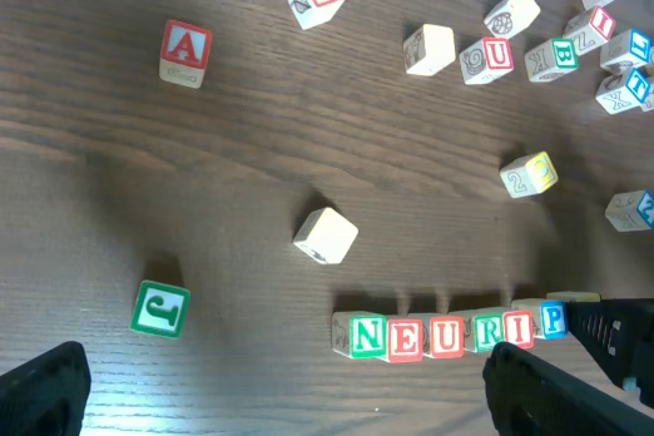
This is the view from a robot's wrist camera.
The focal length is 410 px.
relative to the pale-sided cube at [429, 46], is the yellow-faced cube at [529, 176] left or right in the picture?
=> right
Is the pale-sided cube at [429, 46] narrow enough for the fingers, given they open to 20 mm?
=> no
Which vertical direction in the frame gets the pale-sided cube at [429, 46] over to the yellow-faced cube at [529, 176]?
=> down
